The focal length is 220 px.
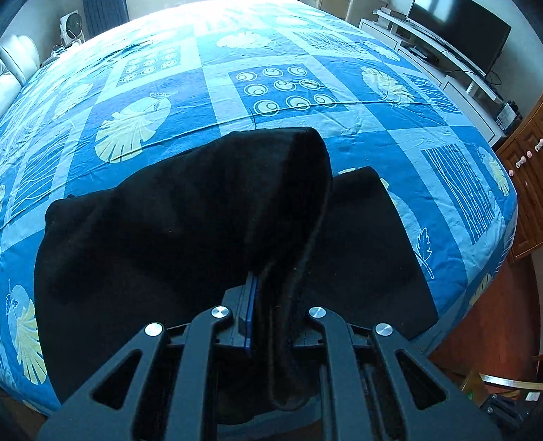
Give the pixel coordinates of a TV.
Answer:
(459, 28)

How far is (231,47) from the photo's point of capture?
0.353 m

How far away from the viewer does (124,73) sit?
0.309 m

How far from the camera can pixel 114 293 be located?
12.3 centimetres

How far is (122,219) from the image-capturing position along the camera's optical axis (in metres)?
0.128

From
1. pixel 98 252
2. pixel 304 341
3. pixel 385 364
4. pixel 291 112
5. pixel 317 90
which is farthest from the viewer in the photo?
pixel 317 90

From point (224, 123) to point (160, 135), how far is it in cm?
8.2

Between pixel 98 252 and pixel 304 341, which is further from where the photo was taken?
pixel 98 252

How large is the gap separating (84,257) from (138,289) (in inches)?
2.12

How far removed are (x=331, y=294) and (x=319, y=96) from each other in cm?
27.5

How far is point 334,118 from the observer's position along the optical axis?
258mm

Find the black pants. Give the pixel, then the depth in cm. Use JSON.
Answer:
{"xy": [186, 215], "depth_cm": 13.0}

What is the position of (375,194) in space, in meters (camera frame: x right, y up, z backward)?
(0.087, 0.022, -0.167)

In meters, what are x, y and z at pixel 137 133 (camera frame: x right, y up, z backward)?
(-0.174, 0.113, -0.226)

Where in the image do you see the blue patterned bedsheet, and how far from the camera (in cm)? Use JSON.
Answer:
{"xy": [393, 106], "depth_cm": 29.7}

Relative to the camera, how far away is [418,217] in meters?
0.205

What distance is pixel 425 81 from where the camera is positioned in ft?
1.338

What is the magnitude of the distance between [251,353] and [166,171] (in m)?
0.129

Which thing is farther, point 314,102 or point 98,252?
point 314,102

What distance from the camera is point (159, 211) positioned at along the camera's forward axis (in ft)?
0.429
